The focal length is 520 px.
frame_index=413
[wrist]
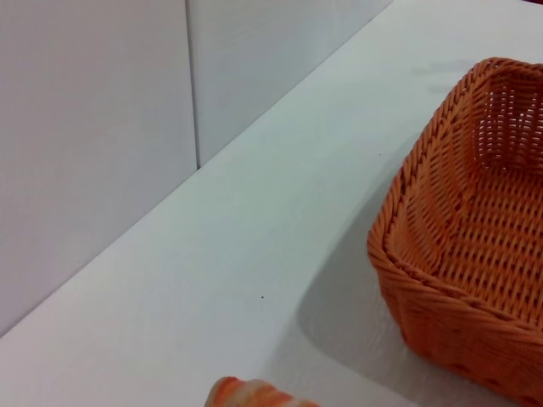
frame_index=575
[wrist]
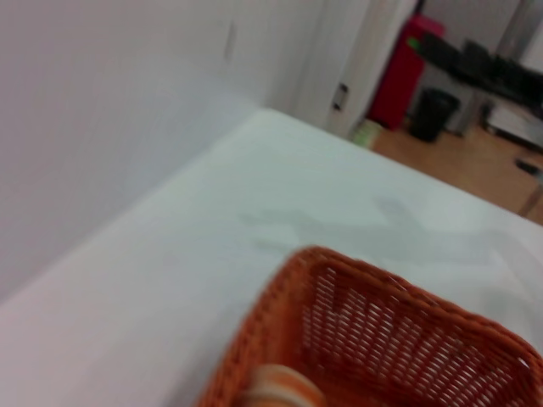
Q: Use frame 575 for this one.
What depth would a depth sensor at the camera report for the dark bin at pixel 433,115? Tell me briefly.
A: I'd say 267.9 cm.
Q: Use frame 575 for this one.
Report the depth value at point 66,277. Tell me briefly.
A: It's roughly 43.3 cm from the lens.
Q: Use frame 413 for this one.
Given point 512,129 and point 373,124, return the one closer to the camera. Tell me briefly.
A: I'd say point 512,129.
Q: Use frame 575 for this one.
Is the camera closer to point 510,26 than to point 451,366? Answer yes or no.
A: No.
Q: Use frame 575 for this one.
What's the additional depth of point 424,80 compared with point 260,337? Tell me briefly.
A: Looks like 238.2 cm.
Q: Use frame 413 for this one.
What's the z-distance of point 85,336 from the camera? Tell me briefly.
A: The depth is 34.7 cm.
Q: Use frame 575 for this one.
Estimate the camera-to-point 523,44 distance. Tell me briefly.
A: The camera is 250.5 cm from point 523,44.
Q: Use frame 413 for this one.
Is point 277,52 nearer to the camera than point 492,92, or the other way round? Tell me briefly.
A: Looks like point 492,92.
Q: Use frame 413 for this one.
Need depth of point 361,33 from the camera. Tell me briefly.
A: It's about 69.9 cm away.
